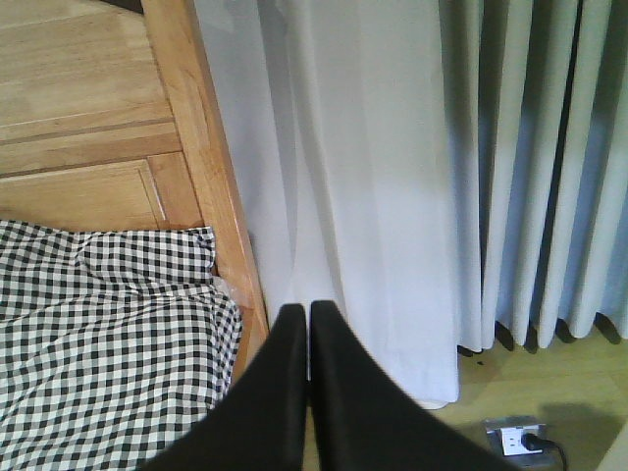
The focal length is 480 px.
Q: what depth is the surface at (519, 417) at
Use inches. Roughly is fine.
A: ~45 in
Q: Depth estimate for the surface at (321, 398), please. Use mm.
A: ~92 mm
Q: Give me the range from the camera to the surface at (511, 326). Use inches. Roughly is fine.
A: ~50 in
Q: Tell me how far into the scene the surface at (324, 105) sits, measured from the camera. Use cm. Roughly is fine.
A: ~84 cm
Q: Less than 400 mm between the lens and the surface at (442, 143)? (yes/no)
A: no
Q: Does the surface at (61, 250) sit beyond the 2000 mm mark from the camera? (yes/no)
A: no
